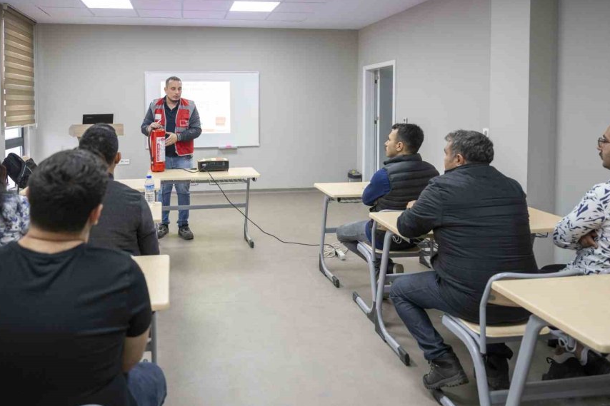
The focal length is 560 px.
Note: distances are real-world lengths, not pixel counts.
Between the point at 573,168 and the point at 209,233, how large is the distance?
3.48m

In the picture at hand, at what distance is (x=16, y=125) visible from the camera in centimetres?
666

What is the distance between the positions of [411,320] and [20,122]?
602 centimetres

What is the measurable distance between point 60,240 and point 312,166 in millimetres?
7585

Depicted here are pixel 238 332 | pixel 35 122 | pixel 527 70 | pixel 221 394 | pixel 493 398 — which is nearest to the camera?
pixel 493 398

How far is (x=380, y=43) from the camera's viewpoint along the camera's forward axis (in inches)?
304

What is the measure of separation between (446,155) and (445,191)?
34cm

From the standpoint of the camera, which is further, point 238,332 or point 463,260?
point 238,332

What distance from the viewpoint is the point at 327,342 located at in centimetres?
318

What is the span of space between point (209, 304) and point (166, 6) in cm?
407

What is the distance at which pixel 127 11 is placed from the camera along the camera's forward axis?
22.2 feet

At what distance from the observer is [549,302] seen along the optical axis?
1.73 metres

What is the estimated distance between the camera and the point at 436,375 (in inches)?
100

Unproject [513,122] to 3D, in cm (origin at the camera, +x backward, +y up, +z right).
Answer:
(-432, 62, 161)

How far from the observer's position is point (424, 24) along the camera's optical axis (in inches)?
251

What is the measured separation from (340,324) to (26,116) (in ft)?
18.6

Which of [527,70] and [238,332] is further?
[527,70]

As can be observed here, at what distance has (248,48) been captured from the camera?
8299 mm

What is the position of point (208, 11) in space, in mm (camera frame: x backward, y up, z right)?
(-6729, 2324, -1171)

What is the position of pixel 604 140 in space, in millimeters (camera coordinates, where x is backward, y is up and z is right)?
(-2385, 267, 1273)

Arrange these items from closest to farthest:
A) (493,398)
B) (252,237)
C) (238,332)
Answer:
(493,398), (238,332), (252,237)

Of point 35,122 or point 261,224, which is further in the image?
point 35,122

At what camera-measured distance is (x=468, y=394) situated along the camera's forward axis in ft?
8.48
